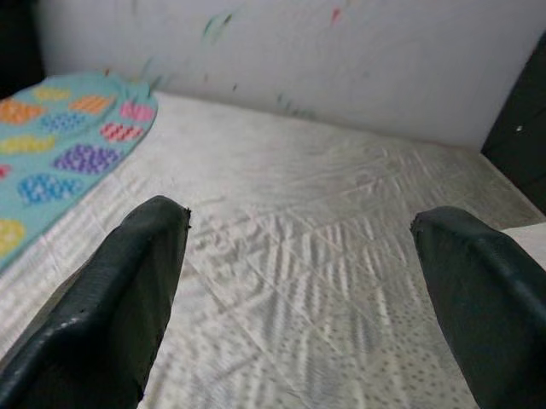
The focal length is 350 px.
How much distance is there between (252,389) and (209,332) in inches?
4.16

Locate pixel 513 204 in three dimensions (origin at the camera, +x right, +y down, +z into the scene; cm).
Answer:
(71.8, 1.0, 103.6)

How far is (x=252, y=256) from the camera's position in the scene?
2.212 ft

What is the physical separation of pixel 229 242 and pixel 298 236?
15.1 centimetres

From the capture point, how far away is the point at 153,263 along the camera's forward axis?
7.4cm

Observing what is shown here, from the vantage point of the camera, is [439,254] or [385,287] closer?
[439,254]

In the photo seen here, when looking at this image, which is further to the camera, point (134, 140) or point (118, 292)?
point (134, 140)

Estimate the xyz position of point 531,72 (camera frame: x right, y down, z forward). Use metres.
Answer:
(0.860, -0.429, 1.159)

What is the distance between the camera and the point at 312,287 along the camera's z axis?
63.0 cm

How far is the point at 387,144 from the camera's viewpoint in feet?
4.188

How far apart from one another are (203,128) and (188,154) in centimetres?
19.9

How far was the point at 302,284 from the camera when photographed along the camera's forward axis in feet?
2.082

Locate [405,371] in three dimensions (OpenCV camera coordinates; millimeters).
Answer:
(199, 256, 519)

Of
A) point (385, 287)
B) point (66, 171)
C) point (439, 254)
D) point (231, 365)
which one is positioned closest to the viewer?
point (439, 254)

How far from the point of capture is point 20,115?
3.284 ft

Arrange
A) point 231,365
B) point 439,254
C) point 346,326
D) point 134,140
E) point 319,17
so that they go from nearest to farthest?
point 439,254 → point 231,365 → point 346,326 → point 134,140 → point 319,17

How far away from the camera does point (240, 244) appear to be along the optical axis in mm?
697

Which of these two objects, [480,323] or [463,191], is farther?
[463,191]

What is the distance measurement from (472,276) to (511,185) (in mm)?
1292

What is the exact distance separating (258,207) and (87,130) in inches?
22.46

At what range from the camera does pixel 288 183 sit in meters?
0.930

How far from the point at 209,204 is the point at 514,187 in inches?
38.91

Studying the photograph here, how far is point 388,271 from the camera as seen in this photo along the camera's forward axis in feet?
2.308
